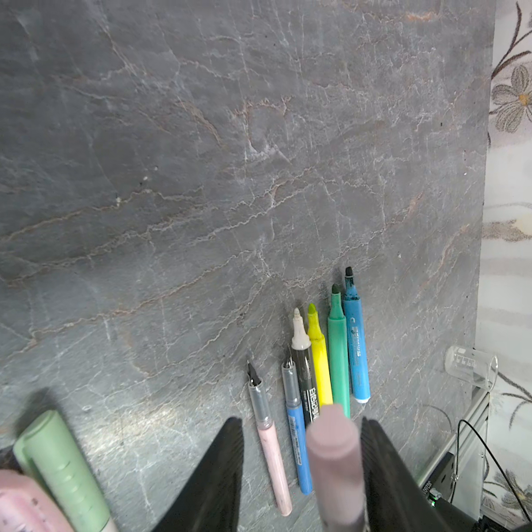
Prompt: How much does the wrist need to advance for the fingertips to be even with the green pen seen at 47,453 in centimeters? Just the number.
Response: 1.3

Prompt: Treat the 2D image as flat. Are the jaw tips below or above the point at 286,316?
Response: below

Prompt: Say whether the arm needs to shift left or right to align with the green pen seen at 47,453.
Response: left

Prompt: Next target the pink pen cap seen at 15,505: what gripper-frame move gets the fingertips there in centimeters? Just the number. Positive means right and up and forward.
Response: (-10.8, -3.8, 0.2)

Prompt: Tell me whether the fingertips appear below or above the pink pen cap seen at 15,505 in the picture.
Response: above

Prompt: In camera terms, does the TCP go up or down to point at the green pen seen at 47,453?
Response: down

